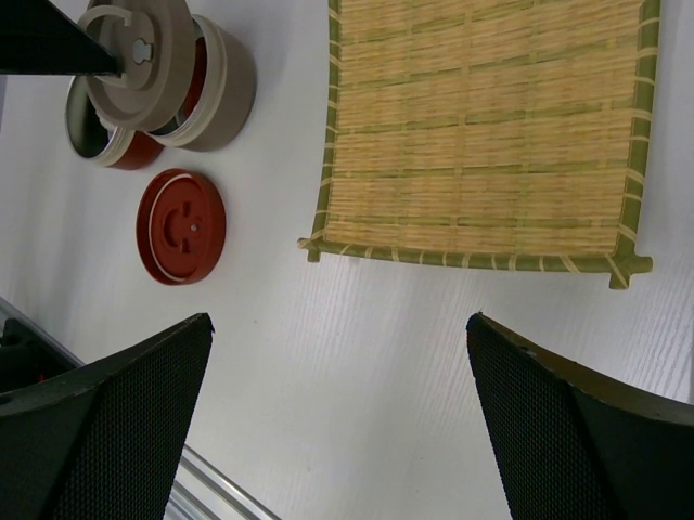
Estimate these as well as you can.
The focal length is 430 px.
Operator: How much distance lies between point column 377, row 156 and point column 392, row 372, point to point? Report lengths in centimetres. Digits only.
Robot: 16.0
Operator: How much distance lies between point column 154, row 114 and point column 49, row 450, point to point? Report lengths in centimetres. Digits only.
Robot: 31.3
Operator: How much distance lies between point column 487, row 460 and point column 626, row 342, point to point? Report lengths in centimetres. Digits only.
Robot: 11.5
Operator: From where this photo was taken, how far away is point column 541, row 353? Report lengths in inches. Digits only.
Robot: 4.3
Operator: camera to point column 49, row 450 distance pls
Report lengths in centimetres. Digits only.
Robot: 6.9
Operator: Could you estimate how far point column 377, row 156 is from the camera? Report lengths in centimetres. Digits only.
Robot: 31.5
